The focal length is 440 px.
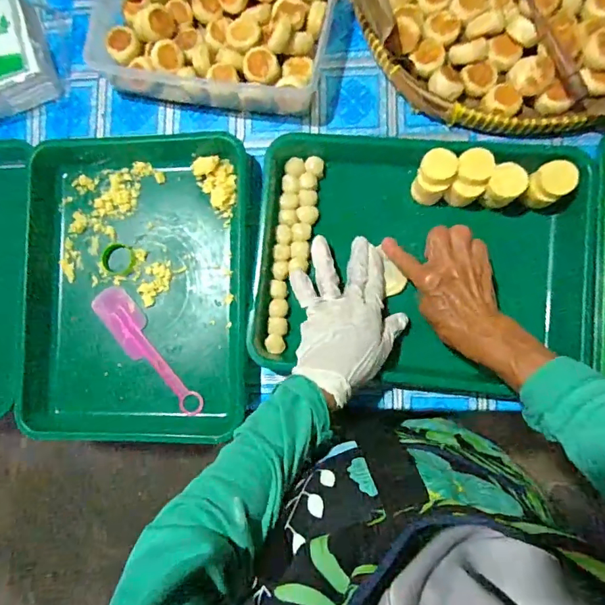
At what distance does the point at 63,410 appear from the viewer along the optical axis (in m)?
0.521

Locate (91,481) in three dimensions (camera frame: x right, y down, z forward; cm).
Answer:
(-65.8, 55.8, 131.9)

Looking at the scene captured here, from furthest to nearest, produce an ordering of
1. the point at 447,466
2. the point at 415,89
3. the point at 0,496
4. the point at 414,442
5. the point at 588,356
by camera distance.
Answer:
the point at 0,496 → the point at 415,89 → the point at 588,356 → the point at 414,442 → the point at 447,466

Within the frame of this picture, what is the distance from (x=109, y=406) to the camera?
0.534m

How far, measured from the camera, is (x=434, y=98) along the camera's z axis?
1.746 ft

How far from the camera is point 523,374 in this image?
41.8cm

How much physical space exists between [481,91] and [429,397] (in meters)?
0.357

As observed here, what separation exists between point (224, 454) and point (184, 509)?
5.8 cm

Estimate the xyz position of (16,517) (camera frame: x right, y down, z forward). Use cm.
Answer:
(-81.6, 61.4, 119.2)

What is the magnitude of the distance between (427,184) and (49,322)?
48.1 centimetres

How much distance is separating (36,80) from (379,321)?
0.528 meters

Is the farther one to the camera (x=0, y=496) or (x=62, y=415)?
(x=0, y=496)

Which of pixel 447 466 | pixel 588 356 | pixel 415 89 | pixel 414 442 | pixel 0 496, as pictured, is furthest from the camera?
pixel 0 496

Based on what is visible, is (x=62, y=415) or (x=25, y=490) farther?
(x=25, y=490)

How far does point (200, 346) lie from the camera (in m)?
0.536

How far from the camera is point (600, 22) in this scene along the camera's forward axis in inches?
21.29

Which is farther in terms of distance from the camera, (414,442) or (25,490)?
(25,490)

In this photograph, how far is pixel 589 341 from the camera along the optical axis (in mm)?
484

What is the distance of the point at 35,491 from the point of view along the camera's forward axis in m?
1.242

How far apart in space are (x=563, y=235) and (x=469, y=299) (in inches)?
6.01

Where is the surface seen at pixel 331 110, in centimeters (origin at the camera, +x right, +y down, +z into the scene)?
(3.4, -23.8, 56.0)

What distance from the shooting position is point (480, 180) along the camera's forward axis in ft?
1.638

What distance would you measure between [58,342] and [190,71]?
37.1 centimetres
